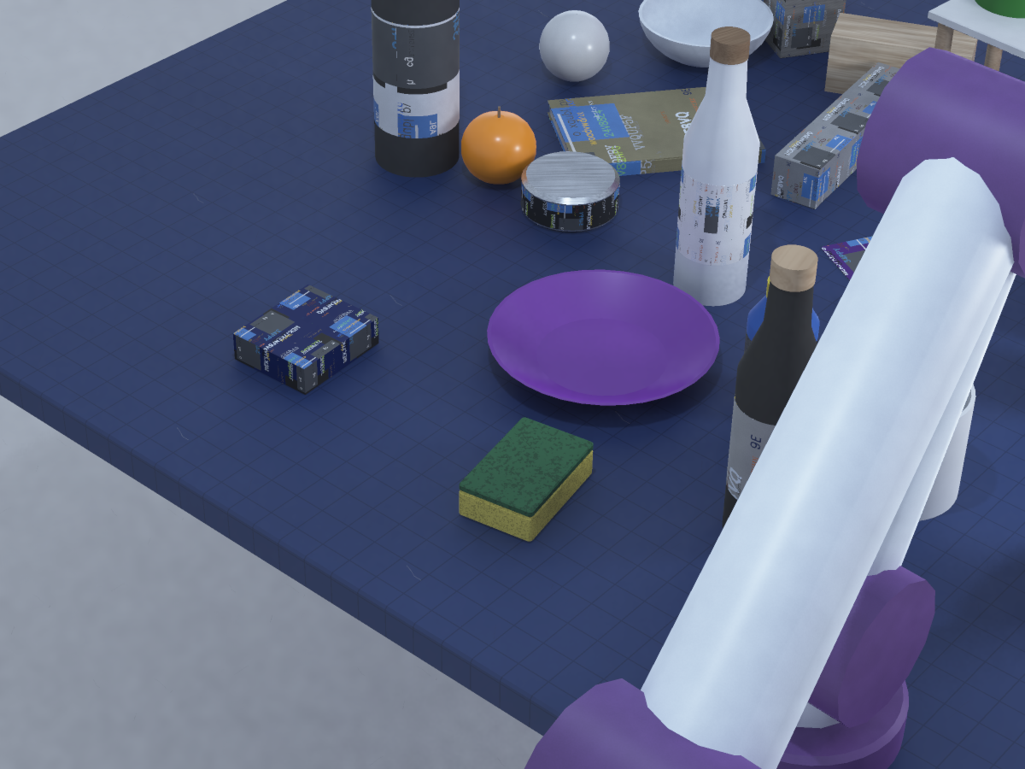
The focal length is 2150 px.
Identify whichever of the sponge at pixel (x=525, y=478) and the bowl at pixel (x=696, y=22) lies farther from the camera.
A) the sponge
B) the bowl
B) the bowl
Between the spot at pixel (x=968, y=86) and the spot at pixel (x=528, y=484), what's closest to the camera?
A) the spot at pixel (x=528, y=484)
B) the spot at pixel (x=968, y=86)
B) the spot at pixel (x=968, y=86)
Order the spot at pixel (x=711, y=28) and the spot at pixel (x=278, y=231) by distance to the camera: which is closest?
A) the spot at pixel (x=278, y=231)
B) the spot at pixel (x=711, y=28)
A) the spot at pixel (x=278, y=231)
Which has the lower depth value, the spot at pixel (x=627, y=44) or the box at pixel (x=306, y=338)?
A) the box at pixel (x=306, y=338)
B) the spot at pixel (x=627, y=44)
A) the box at pixel (x=306, y=338)
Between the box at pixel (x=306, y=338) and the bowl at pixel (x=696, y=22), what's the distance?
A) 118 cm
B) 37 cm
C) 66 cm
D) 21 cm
C) 66 cm
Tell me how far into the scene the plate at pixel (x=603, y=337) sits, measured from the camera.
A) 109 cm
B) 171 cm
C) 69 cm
B) 171 cm
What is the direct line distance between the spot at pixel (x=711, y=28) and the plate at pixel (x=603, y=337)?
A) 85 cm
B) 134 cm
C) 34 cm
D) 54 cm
D) 54 cm
